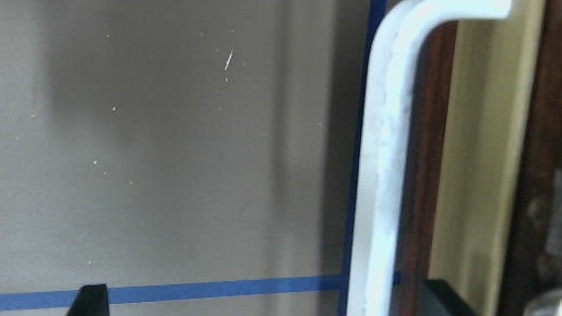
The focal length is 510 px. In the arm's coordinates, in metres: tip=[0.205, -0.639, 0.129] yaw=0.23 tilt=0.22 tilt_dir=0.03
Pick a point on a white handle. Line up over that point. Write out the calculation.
White handle: at (380, 208)
Where the gripper would land: (194, 181)
Error right in the picture: about 0.027 m
Error up in the picture: about 0.034 m, after correcting for the viewing angle (in raw pixels, the point is below the landing spot)
Picture right, in the arm's axes = (cos(yaw), sin(yaw)) = (cos(0.23), sin(0.23)) = (0.974, 0.228)
Picture up, in the arm's axes = (-sin(yaw), cos(yaw)) = (-0.228, 0.974)
Move = error right * picture right + error up * picture up = 0.027 * (0.974, 0.228) + 0.034 * (-0.228, 0.974) = (0.019, 0.039) m
Goal = tip + move = (0.205, -0.639) + (0.019, 0.039) = (0.224, -0.600) m
Distance to move = sqrt(0.019^2 + 0.039^2) = 0.043 m
Lined up to begin with (within 0.02 m)? 0.043 >= 0.02, so no
